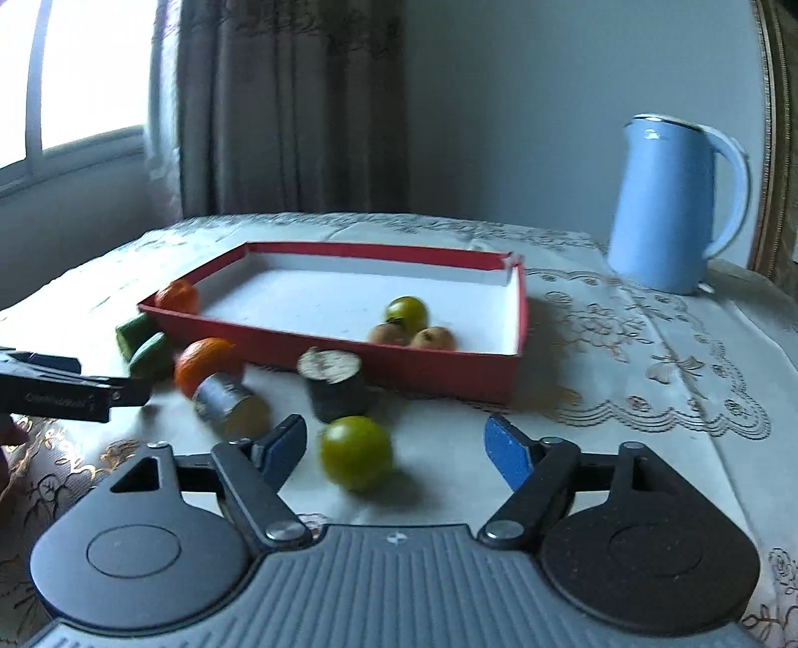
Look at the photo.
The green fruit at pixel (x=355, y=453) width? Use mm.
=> 32 millimeters
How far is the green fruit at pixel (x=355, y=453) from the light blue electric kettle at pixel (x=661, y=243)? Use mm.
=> 442 millimeters
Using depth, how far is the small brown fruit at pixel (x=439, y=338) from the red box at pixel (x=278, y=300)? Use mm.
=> 179 millimeters
